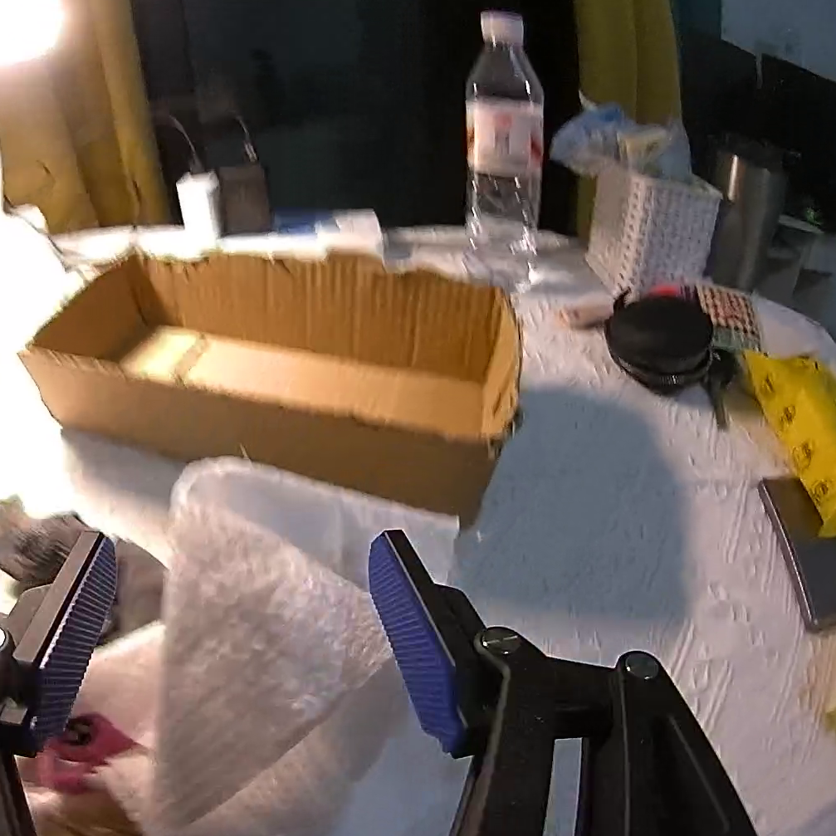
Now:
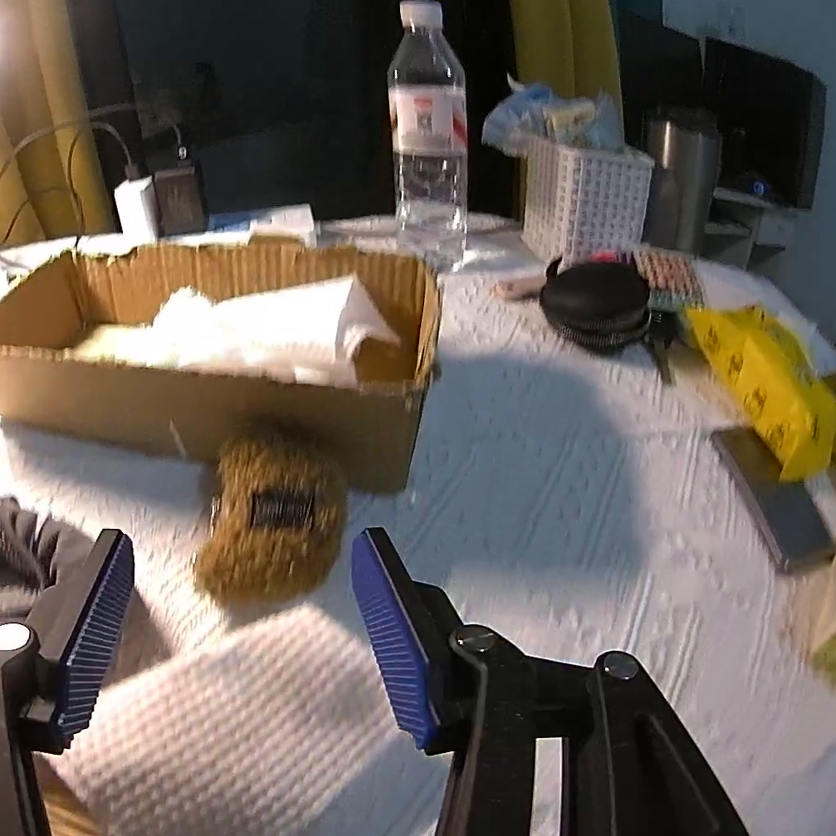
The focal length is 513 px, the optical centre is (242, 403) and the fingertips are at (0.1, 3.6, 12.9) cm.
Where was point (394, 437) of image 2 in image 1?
[468, 477]
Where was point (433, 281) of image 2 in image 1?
[512, 315]
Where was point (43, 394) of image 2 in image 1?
[109, 407]
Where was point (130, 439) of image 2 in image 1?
[196, 455]
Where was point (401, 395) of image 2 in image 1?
[484, 441]
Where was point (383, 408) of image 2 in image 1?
[464, 452]
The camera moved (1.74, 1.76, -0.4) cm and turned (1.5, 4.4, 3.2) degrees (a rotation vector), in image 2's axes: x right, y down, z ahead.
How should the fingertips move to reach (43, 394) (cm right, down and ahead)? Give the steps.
Same point in image 1: (109, 407)
Lens distortion: small
Without the rotation = (109, 407) rotated by (-1.5, -4.4, -3.2) degrees = (67, 429)
Parallax in y = 429 - 394 = 35 px
Pixels from centre = 429 - 403 = 26 px
Depth = (focal length * move down - pixels from centre * move ahead) / parallax = (513 * 1.76 - 26 * (-0.4)) / 35 = (902.88 - (-10.4)) / 35 = 913.28 / 35 = 26.1 cm
Right of the camera ≈ -10.7 cm
Down from the camera ≈ -0.5 cm
From the fingertips = (right, down, depth) - fingertips = (-10.7, -0.5, 26.1) - (0.1, 3.6, 12.9) = (-10.8, -4.1, 13.2) cm
Between the fingers? no
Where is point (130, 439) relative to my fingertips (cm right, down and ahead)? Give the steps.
Same point in image 1: (196, 455)
Lens distortion: small
Without the rotation = (196, 455) rotated by (-1.5, -4.4, -3.2) degrees = (159, 473)
Parallax in y = 473 - 439 = 34 px
Pixels from centre = 473 - 403 = 70 px
Depth = (focal length * move down - pixels from centre * move ahead) / parallax = (513 * 1.76 - 70 * (-0.4)) / 34 = (902.88 - (-28)) / 34 = 930.88 / 34 = 27.4 cm
Right of the camera = (x - centre x) * depth / focal length = (130 - 242) * 27.4 / 513 = -6.0 cm
Down from the camera = (y - centre y) * depth / focal length = (439 - 403) * 27.4 / 513 = 1.9 cm
From the fingertips = (right, down, depth) - fingertips = (-6.0, 1.9, 27.4) - (0.1, 3.6, 12.9) = (-6.1, -1.7, 14.5) cm
Between the fingers? no
